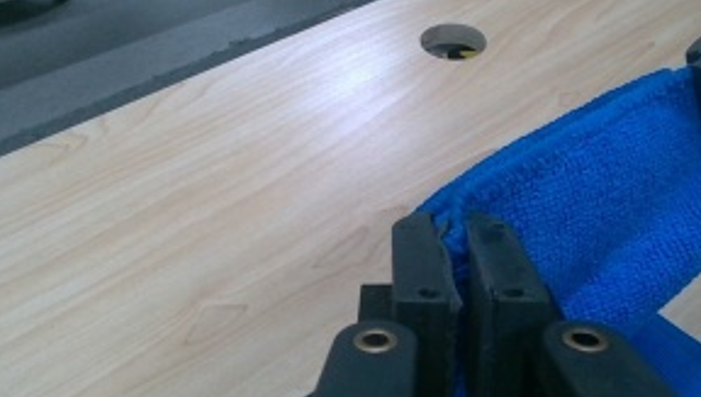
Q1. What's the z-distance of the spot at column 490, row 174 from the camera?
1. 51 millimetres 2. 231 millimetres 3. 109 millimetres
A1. 3.

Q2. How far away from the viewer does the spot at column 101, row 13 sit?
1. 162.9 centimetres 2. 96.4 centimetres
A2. 1.

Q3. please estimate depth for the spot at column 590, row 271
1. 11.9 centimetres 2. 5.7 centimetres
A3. 1.

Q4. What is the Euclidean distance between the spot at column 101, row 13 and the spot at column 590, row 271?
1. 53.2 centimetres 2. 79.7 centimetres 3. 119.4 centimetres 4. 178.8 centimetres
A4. 4.

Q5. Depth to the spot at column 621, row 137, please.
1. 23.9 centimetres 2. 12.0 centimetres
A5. 2.

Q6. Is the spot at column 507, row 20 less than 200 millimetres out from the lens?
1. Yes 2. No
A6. 2.

